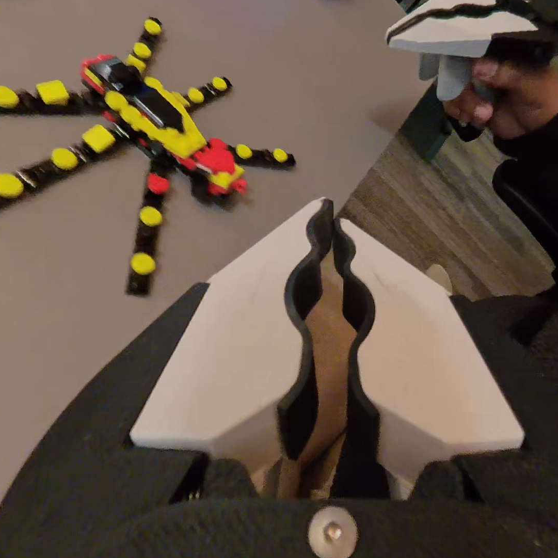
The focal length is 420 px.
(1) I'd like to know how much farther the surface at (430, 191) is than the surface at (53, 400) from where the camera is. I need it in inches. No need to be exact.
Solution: 68
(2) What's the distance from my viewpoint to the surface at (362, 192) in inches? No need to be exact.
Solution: 62
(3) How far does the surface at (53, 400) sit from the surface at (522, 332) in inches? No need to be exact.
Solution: 10
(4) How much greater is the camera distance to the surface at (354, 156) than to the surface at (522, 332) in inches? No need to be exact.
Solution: 2
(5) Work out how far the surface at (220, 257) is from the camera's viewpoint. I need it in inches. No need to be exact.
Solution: 8
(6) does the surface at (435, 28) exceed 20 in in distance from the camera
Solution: nope
